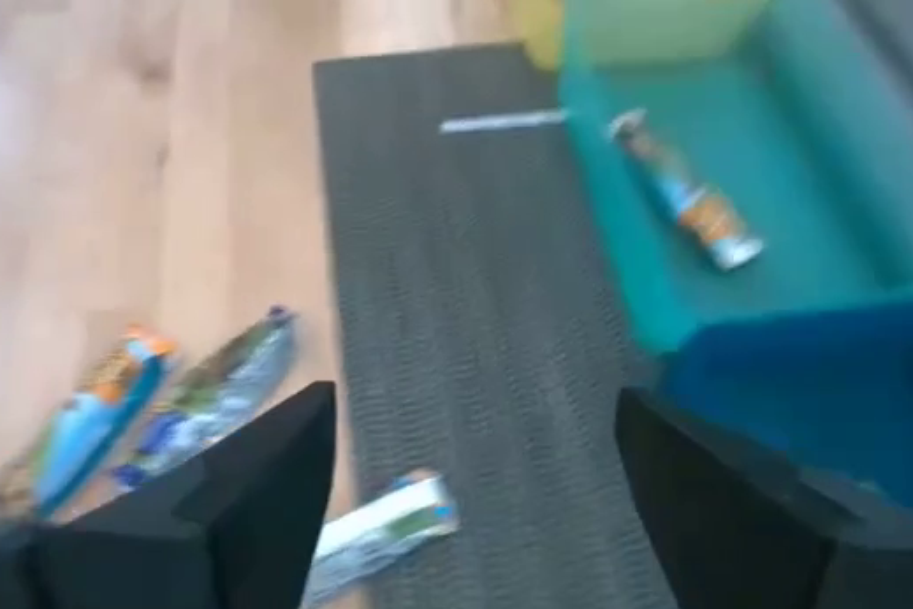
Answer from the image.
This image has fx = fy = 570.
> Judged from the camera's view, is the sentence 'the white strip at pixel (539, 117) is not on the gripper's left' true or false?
True
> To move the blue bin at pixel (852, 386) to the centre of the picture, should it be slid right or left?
Left
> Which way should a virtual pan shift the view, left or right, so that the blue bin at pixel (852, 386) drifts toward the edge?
Left
